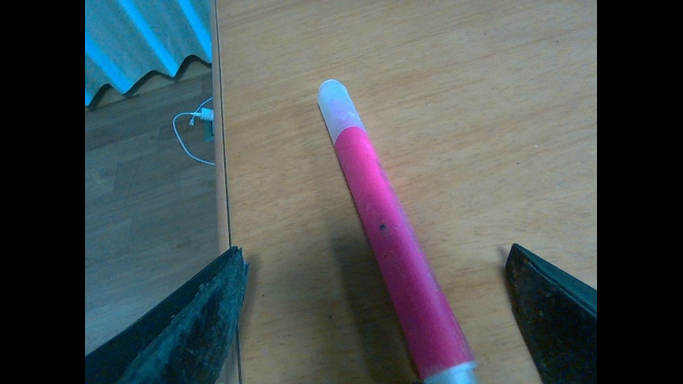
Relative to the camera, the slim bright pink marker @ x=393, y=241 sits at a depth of 10.2 cm.
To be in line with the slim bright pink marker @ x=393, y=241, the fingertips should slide 0.7 cm to the right.
